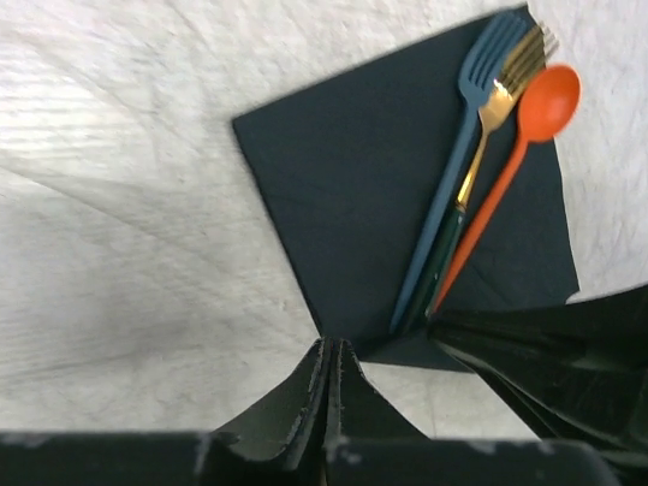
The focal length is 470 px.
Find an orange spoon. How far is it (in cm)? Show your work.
Position in the image: (507, 175)
Endpoints: (446, 274), (569, 68)
Size in the image = √((569 - 446)² + (274 - 68)²) = 240 px
Real size ≈ 14.4 cm
Distance from the camera = focal length · real size / size in the image = 470 · 14.4 / 240 = 28.2 cm
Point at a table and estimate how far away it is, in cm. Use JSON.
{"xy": [90, 241], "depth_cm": 17.5}
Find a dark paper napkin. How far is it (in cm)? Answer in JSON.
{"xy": [355, 179], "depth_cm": 23.1}
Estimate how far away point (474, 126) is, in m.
0.26
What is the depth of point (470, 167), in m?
0.27
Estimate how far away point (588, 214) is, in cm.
34.4
